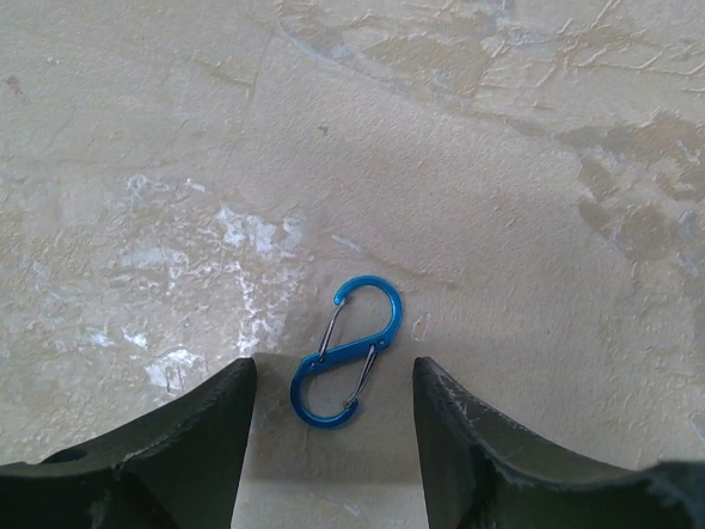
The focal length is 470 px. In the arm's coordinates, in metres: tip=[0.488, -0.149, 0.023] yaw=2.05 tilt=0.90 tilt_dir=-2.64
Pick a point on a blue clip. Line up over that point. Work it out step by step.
Blue clip: at (318, 363)
Going straight down, the gripper lands at: (334, 367)
Error right in the image ~ -0.005 m
Error up in the image ~ 0.001 m
Image right, in the arm's axes = (cos(yaw), sin(yaw)) = (cos(2.05), sin(2.05)) = (-0.461, 0.887)
Image up, in the arm's axes = (-sin(yaw), cos(yaw)) = (-0.887, -0.461)
Move = error right * image right + error up * image up = -0.005 * (-0.461, 0.887) + 0.001 * (-0.887, -0.461) = (0.001, -0.005) m
Target = tip + move = (0.488, -0.149) + (0.001, -0.005) = (0.489, -0.154) m
Length of the move = sqrt(0.001**2 + (-0.005)**2) = 0.005 m
Lined up before moving (within 0.02 m)? 0.005 < 0.02, so yes
